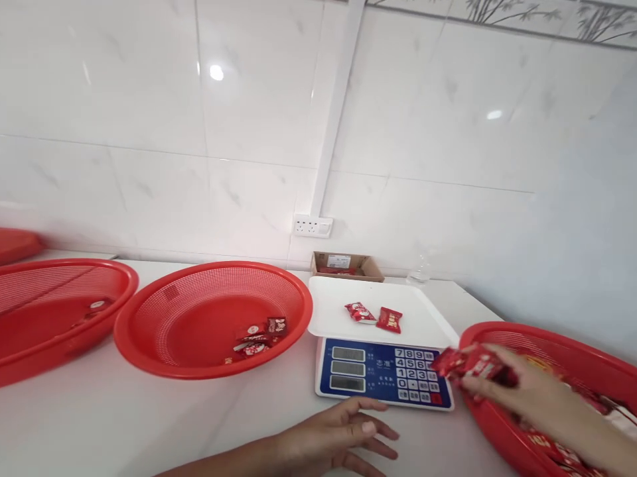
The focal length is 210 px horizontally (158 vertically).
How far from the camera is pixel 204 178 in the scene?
579 mm

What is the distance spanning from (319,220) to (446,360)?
0.486 metres

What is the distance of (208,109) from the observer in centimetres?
49.5

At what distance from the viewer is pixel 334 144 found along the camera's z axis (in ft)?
1.777

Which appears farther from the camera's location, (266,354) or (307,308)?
(307,308)

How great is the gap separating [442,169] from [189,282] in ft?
2.491

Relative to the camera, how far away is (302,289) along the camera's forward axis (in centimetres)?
47.7

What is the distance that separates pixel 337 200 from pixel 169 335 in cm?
59.2

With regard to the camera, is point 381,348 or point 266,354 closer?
point 266,354

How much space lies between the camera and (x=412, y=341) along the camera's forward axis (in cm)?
41.1

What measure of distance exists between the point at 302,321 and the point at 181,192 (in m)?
0.571

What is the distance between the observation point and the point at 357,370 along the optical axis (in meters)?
0.373

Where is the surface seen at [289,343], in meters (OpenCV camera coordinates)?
(-0.048, 0.225, 0.334)

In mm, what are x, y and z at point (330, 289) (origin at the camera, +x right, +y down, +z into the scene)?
(27, 168, 519)

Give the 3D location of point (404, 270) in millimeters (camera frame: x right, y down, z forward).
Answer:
(300, 152, 753)

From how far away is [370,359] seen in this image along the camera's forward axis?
385 millimetres

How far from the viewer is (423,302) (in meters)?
0.511

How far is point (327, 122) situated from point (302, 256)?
1.669 ft

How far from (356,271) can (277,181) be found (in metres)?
0.482

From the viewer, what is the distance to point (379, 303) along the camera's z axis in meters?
0.493
